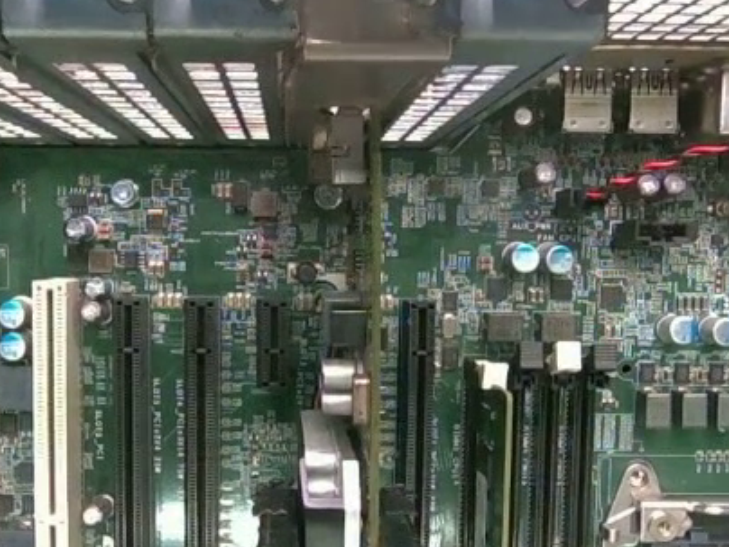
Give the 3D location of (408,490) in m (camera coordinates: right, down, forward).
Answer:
(0.012, 0.063, 0.207)

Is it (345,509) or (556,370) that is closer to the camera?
(345,509)

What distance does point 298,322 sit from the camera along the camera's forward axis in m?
0.205

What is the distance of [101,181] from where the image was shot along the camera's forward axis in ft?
0.649

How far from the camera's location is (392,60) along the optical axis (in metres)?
0.100

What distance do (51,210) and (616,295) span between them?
165 mm

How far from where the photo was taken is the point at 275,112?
0.152 meters

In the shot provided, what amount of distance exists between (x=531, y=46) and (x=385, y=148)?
0.104 meters

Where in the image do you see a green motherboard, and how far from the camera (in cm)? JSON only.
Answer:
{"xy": [172, 219], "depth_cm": 20.0}

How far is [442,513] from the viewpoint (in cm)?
21.0

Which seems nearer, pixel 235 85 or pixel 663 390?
pixel 235 85

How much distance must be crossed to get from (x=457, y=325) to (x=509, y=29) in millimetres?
120

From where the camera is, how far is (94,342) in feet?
0.647

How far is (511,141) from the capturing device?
0.207 meters

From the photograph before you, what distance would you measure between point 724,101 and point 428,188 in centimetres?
7.7

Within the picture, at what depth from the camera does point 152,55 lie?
10.4cm

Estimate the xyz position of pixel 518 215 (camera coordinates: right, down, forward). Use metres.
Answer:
(0.044, -0.017, 0.210)
